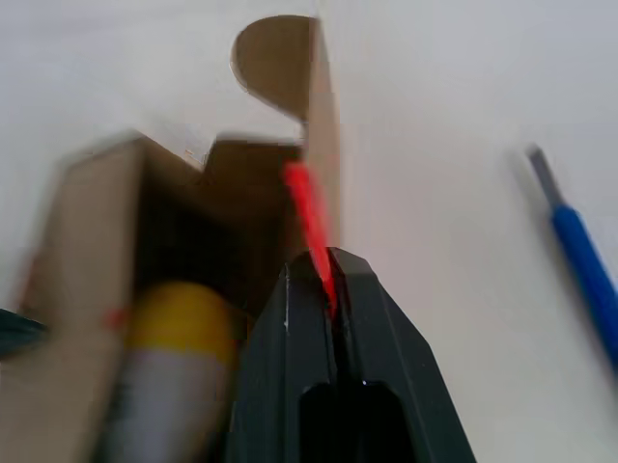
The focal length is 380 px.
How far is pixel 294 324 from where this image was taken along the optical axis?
2.47 inches

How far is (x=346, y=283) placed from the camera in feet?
0.235

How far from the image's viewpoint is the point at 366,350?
6.1 centimetres

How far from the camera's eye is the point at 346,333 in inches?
2.51

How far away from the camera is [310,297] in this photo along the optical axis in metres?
0.068

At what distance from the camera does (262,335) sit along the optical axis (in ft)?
0.205

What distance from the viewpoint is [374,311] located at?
67 mm

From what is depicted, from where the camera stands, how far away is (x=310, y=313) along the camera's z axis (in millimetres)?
65

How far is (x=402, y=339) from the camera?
0.208 feet
